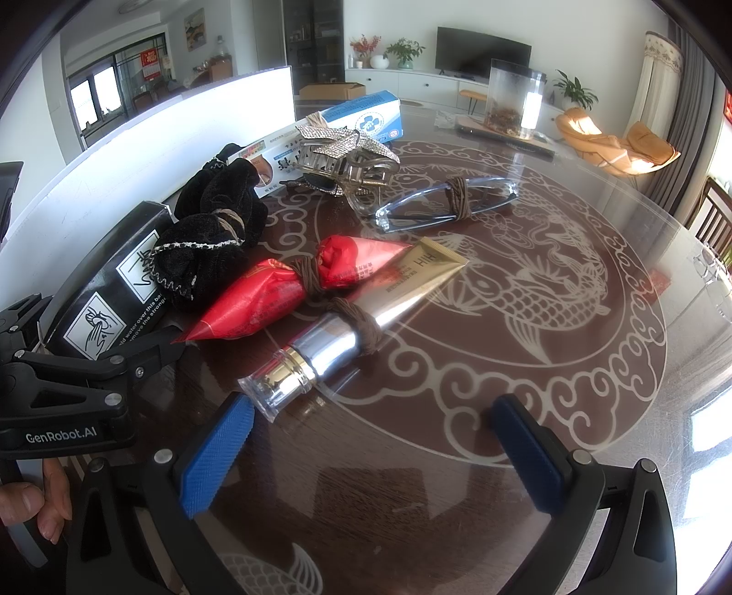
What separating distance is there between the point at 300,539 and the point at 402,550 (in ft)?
0.13

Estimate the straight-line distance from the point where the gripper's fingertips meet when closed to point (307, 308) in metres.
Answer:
0.06

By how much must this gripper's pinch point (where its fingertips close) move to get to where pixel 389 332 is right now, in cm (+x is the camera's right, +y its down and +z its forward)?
(0.8, -2.8, 0.7)

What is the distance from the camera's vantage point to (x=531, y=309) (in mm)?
145

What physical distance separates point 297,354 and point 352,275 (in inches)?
1.93

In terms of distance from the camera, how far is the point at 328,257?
0.13 meters

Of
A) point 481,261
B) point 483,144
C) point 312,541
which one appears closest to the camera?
point 312,541

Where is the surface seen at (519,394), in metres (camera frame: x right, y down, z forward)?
(0.070, 0.038, 0.116)

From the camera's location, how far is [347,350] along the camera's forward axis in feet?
0.36

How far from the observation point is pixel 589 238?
0.19 metres

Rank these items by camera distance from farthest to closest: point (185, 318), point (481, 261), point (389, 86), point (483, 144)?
point (389, 86), point (483, 144), point (481, 261), point (185, 318)

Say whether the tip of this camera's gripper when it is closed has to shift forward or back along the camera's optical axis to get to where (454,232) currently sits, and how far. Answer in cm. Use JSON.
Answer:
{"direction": "forward", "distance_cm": 5.4}

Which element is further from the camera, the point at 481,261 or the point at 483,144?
the point at 483,144

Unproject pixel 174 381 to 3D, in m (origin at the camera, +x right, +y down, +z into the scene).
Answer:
(-0.102, 0.035, 0.118)

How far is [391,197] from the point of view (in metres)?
0.21

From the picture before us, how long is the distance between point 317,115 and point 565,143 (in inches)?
80.03

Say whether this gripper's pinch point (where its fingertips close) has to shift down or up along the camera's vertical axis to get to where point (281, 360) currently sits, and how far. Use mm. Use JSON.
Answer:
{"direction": "up", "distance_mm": 18}

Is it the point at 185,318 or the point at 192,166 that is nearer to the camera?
the point at 185,318

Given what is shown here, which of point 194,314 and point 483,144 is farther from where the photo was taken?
point 483,144

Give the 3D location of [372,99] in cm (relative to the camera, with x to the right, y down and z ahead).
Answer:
(0.1, -16.7, 17.3)

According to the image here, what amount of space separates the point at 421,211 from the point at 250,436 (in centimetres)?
18.2

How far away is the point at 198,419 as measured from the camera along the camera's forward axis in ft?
0.35

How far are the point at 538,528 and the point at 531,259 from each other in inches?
6.46

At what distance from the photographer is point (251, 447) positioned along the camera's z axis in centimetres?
10.2

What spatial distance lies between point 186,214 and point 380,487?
0.755 feet

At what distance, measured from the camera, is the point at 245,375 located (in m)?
0.12

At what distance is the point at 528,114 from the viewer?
0.28 meters
